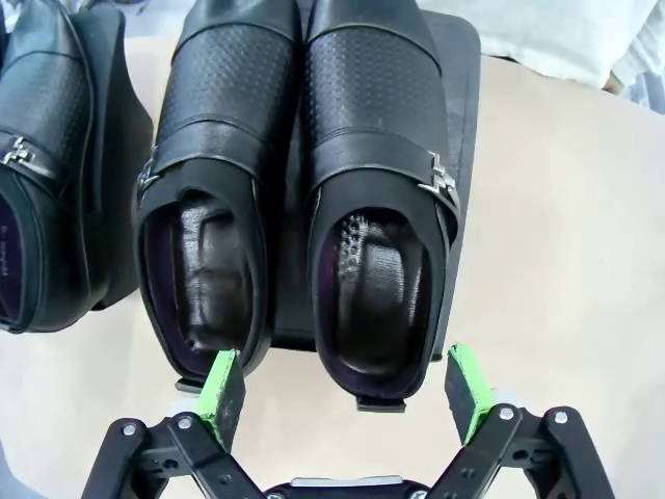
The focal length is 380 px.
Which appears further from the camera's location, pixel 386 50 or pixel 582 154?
pixel 582 154

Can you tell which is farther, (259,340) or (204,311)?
(204,311)

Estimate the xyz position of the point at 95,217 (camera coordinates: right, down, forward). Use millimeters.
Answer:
(-179, -27, 244)

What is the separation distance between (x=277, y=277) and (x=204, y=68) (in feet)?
0.48

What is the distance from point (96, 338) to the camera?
32.9cm

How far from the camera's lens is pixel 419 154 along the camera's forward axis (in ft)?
0.48

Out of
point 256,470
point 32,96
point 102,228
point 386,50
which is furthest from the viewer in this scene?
point 256,470

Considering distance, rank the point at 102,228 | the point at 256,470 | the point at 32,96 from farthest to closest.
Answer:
the point at 256,470, the point at 102,228, the point at 32,96

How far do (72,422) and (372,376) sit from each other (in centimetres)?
38.5

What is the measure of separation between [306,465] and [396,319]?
0.25 meters

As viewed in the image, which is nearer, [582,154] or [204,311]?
[204,311]

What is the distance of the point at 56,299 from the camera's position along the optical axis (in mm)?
201

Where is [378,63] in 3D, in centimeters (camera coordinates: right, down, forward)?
(2.2, -8.9, 16.0)

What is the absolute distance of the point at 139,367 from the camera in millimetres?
329

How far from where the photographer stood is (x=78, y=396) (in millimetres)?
327

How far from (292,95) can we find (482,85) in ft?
0.79

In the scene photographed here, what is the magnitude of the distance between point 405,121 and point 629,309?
1.230ft

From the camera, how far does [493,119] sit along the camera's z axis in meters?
0.34

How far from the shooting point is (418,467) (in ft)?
1.07

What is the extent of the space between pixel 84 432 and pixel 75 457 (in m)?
0.05

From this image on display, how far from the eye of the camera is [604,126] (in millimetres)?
336

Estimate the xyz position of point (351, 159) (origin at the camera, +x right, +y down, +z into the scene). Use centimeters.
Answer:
(0.8, -3.7, 14.3)

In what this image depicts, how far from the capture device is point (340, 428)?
327 millimetres
